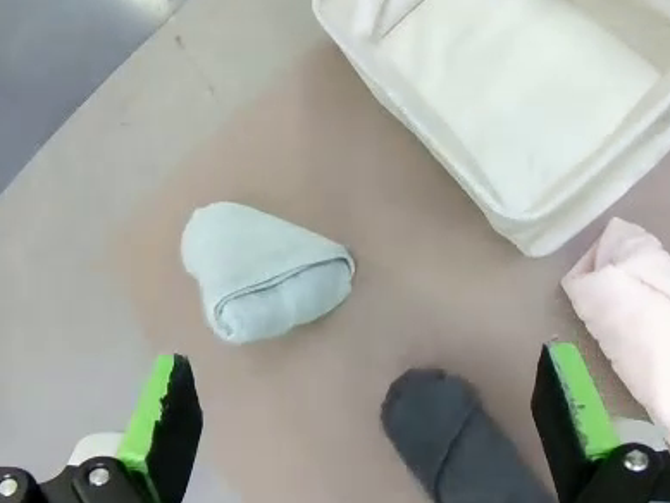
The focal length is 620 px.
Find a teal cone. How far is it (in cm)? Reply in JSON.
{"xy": [267, 273], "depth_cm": 50.2}
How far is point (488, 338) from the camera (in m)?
0.531
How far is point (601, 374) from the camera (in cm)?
48.8
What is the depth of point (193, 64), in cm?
182.6
